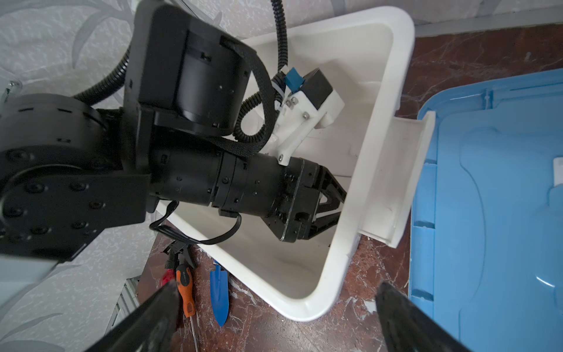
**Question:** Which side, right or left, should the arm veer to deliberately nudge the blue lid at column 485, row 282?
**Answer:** right

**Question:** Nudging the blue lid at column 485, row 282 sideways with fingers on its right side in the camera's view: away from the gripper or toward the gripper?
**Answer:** toward the gripper

